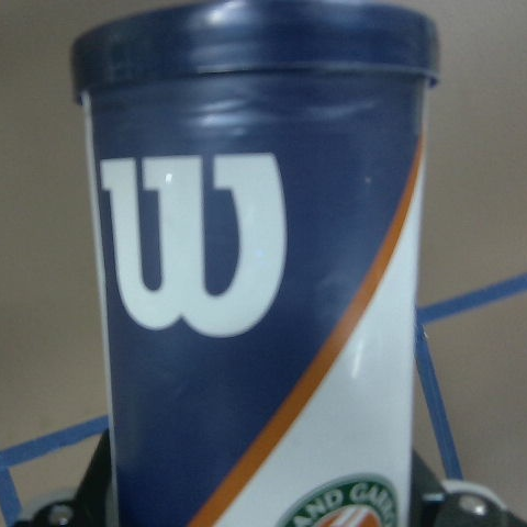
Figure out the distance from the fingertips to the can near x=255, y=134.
11.2 cm
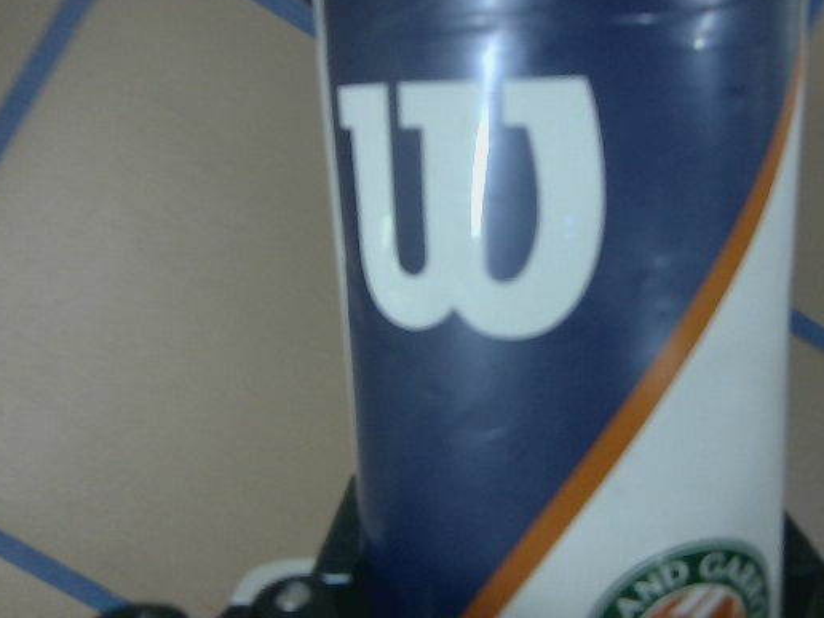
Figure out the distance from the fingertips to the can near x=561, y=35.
11.2 cm
